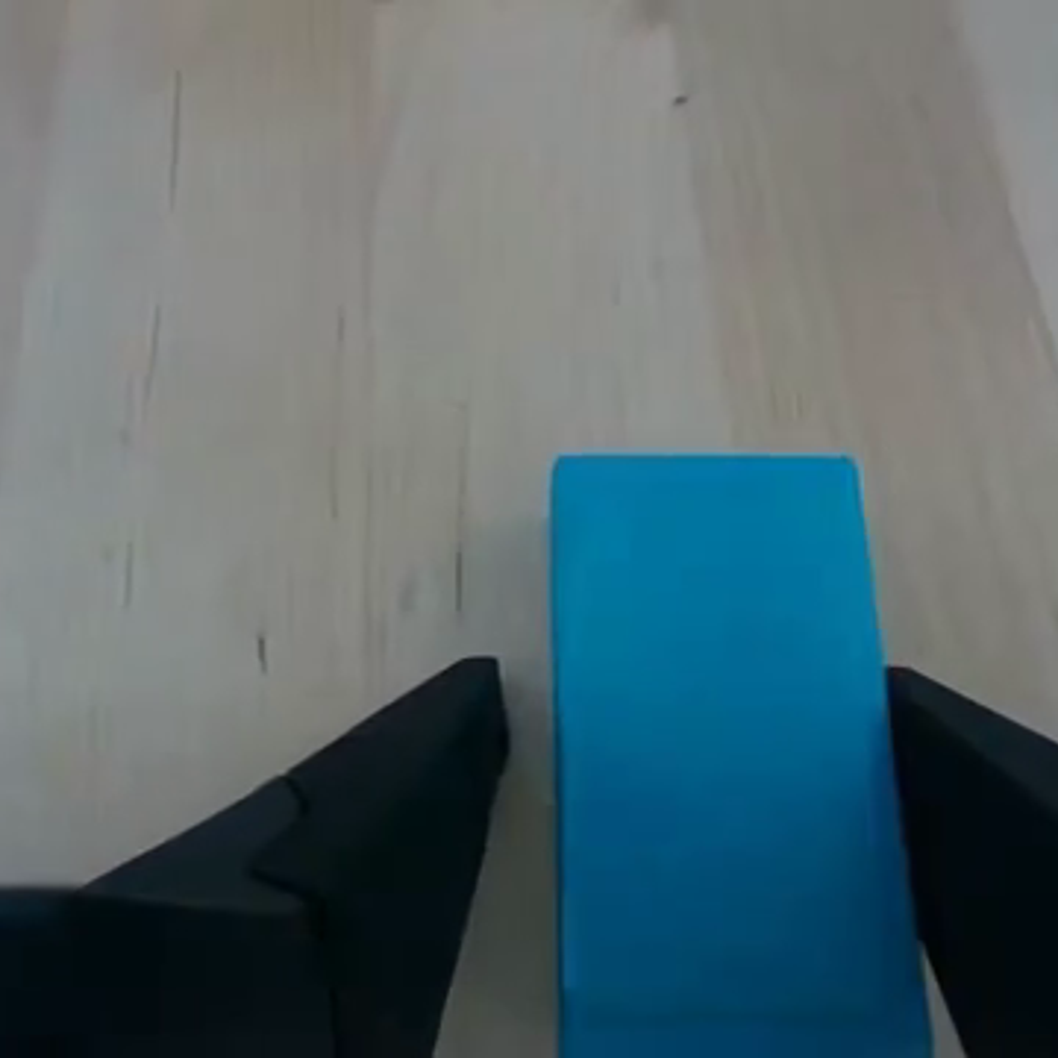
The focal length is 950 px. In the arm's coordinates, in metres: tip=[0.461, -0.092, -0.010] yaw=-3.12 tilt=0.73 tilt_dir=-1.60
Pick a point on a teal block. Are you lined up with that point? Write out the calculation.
Teal block: at (709, 589)
Where the gripper would land if it went straight down: (678, 704)
Error right in the picture ~ 0.000 m
Error up in the picture ~ 0.006 m
Picture right, in the arm's axes = (cos(yaw), sin(yaw)) = (cos(-3.12), sin(-3.12)) = (-1.000, -0.022)
Picture up, in the arm's axes = (-sin(yaw), cos(yaw)) = (0.022, -1.000)
Move = error right * picture right + error up * picture up = 0.000 * (-1.000, -0.022) + 0.006 * (0.022, -1.000) = (0.000, -0.006) m
Target = tip + move = (0.461, -0.092) + (0.000, -0.006) = (0.461, -0.098) m
Length of the move = sqrt(0.000**2 + (-0.006)**2) = 0.006 m
Lined up (within 0.02 m)? 0.006 < 0.02, so yes
